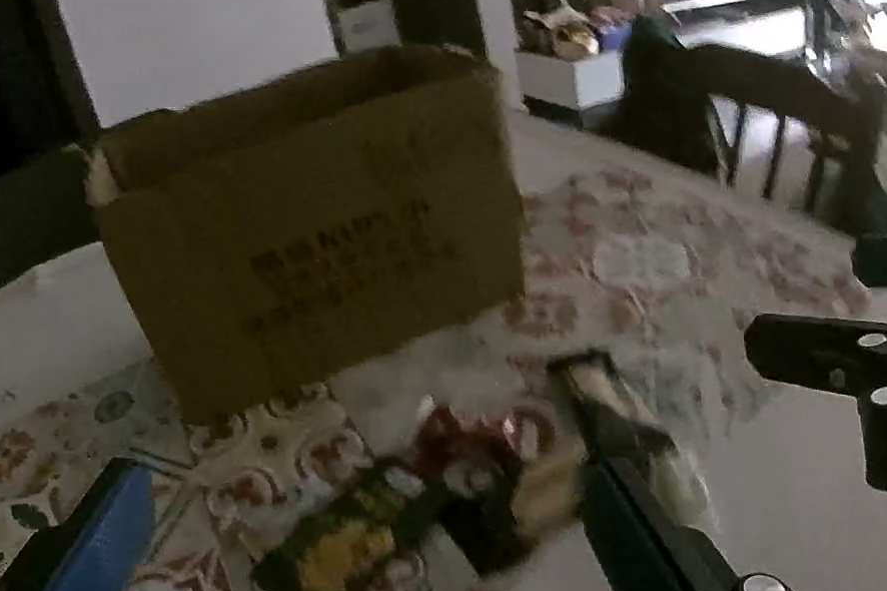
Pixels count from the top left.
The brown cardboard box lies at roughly 310 millimeters from the camera.
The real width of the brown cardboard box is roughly 220 millimeters.
